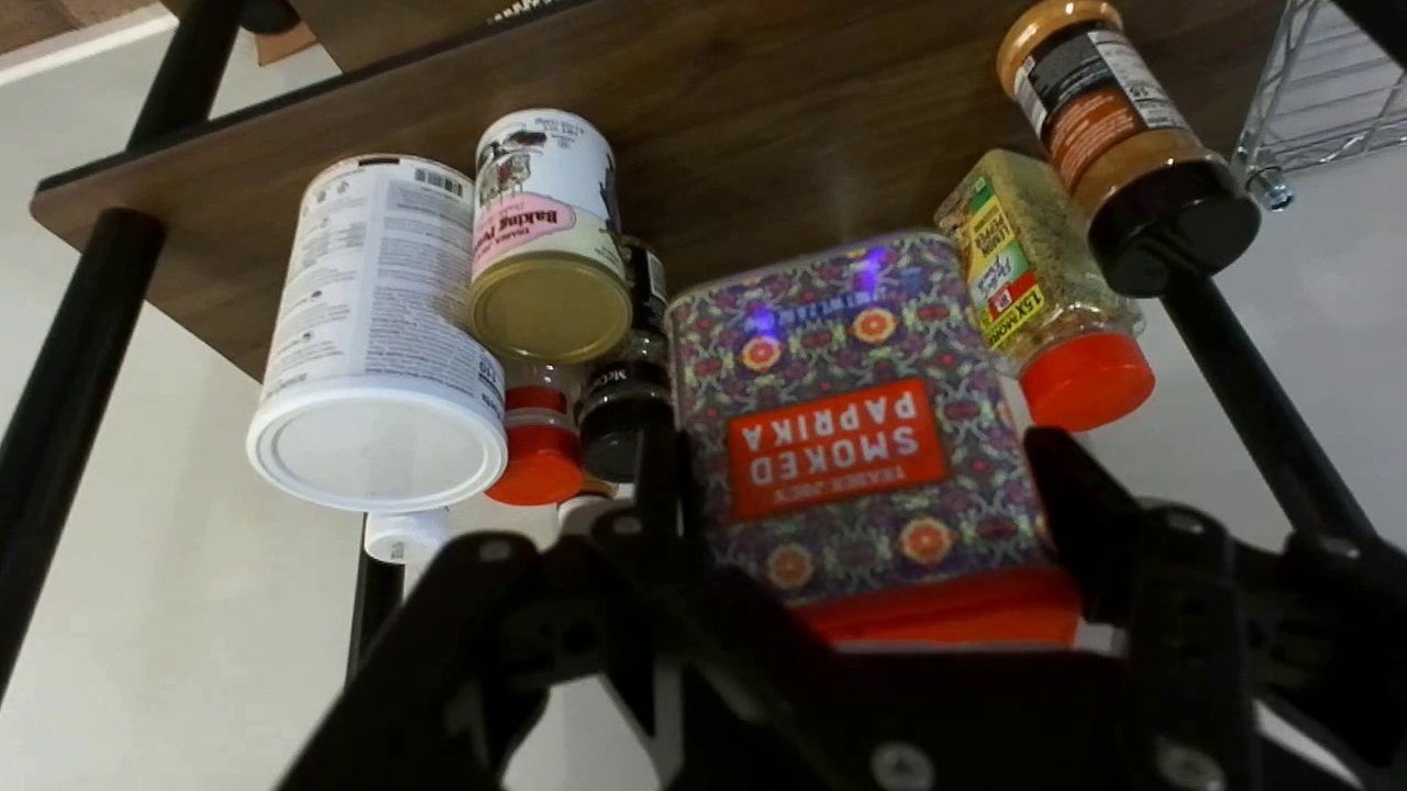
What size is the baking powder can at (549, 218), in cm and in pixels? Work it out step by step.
Actual span ≈ 11.6 cm
Endpoints: (549, 110), (549, 361)
Span in pixels = 361 - 110 = 251 px
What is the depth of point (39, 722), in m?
0.720
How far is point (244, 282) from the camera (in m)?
0.439
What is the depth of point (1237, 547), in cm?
12.6
